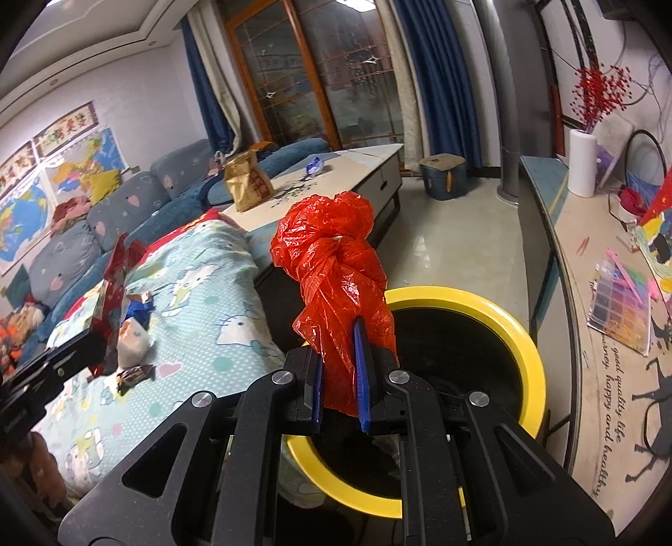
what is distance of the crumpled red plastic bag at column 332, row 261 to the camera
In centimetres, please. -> About 13.3 centimetres from the camera.
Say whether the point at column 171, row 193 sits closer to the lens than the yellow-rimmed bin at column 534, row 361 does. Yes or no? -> no
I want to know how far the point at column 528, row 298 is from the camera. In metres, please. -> 0.709 metres or so.
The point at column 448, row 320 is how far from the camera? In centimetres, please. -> That's 30.9 centimetres.
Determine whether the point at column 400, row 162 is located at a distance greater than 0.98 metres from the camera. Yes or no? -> yes
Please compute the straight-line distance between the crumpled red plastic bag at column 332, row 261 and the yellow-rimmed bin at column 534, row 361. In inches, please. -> Around 9.0 inches.
